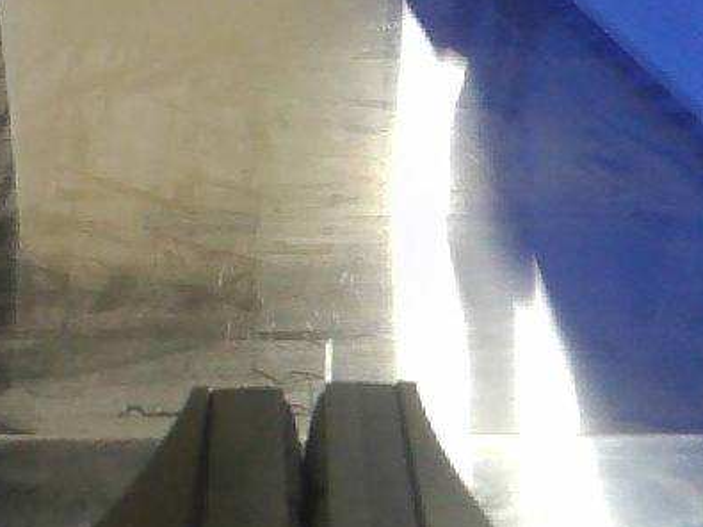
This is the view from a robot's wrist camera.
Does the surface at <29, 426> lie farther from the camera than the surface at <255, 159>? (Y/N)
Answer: N
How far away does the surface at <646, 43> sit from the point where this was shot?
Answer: 12.7 inches
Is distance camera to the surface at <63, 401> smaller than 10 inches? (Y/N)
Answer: Y
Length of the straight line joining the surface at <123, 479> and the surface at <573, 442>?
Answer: 3.4 inches
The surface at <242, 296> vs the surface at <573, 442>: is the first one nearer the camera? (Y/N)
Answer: N
